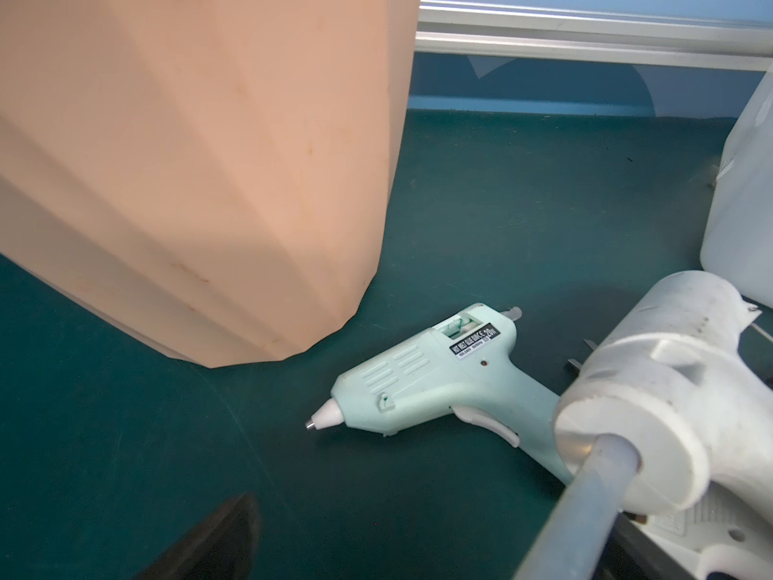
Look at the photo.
Horizontal and vertical move so the jaws point at the tan flower pot at x=160, y=151?
5.0 centimetres to the left and 8.6 centimetres up, then it's aligned.
By how much, and which way, is the white gun at x=687, y=402 off to the side of the gripper?
Roughly 6.7 centimetres to the right for the white gun at x=687, y=402.
Tell me the sideways offset of the small mint gun at x=436, y=371 relative to the end effector.
I'd say 0.9 centimetres to the right.
What's the vertical misalignment between the gripper heading and the white gun at x=687, y=402, seen in the wrist cam?
Jog 3.3 centimetres up.
Distance the end effector must still advance to draw level with the small mint gun at x=436, y=371?
5.9 centimetres.
What's the approach distance from the fingertips to the tan flower pot at x=160, y=151?
0.8 centimetres ahead.
